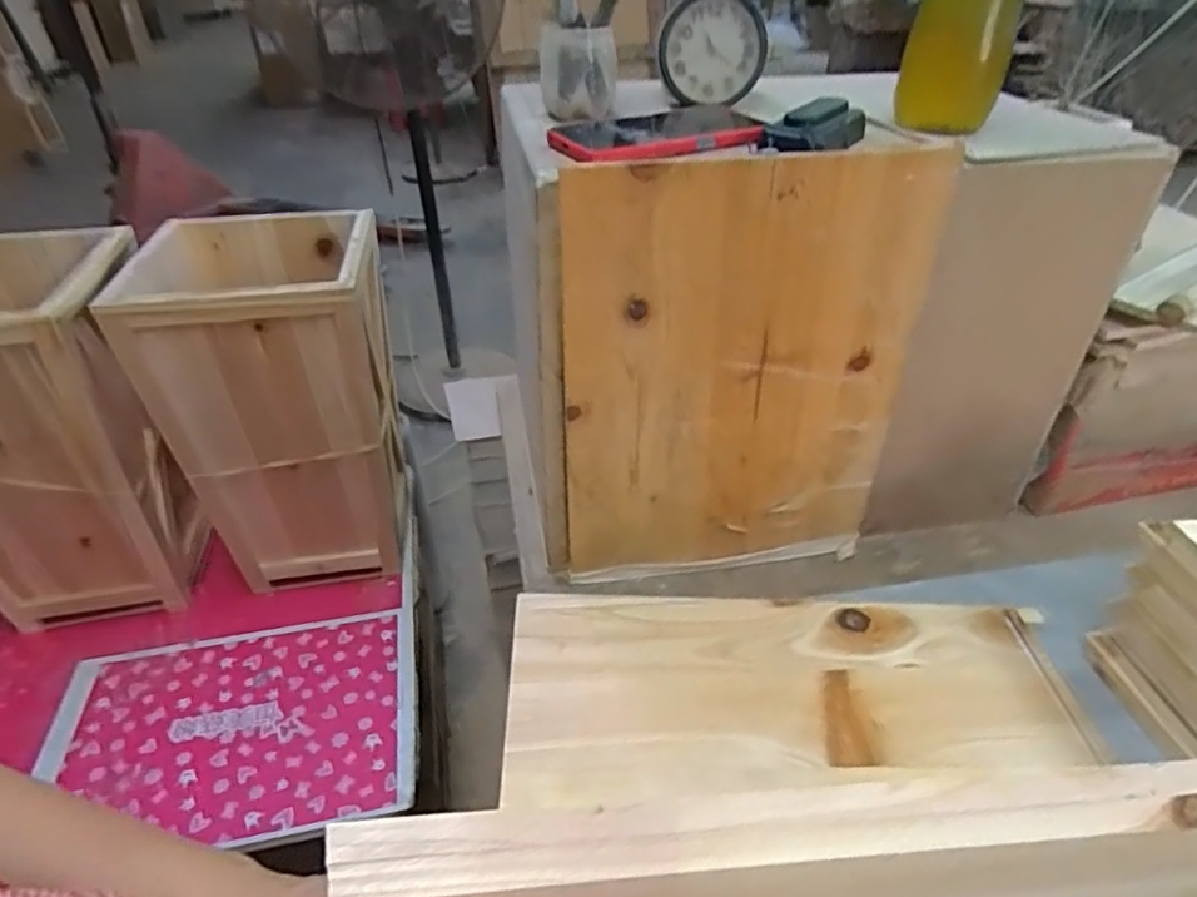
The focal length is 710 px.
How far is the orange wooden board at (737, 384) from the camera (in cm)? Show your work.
Opposite edges: (753, 154), (753, 554)
Actual span ≈ 32.3 cm
Apparent span = 554 - 154 = 400 px
Distance from the camera = focal length · actual span / apparent span = 710 · 32.3 / 400 = 57.3 cm
